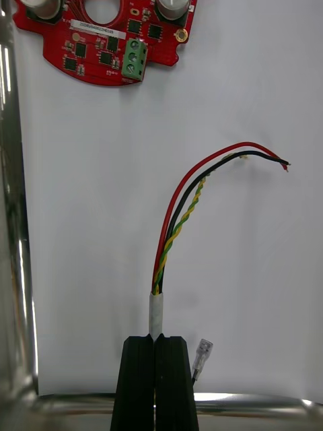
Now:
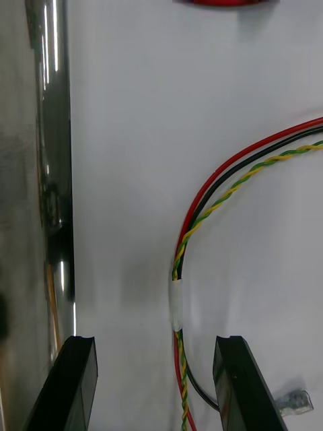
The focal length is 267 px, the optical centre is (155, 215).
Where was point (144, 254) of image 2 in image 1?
[77, 236]
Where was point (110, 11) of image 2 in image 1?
[44, 86]
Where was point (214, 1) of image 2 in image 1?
[104, 82]
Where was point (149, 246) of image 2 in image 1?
[79, 230]
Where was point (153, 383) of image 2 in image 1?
[92, 332]
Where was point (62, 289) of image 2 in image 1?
[22, 266]
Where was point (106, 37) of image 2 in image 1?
[43, 101]
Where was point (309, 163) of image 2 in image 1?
[172, 173]
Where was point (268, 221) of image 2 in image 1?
[153, 209]
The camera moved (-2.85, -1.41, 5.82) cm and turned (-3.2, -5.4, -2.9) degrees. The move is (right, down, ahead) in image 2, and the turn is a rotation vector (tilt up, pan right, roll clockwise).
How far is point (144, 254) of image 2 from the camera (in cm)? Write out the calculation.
Match in image 1: (77, 236)
Lens distortion: small
Without the rotation = (77, 236) rotated by (3.2, 5.4, 2.9) degrees = (103, 217)
Shift in x = 103 - 144 = -41 px
Pixels from centre = 103 - 155 = -52 px
Depth = (focal length · move right - pixels from centre · move ahead) / shift = (267 · (-2.85) - (-52) · 5.82) / (-41) = (-760.95 - (-302.64)) / (-41) = -458.31 / (-41) = 11.2 cm
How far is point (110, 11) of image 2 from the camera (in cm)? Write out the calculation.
Match in image 1: (44, 86)
Lens distortion: too large to triangulate
Depth ≈ 8.6 cm
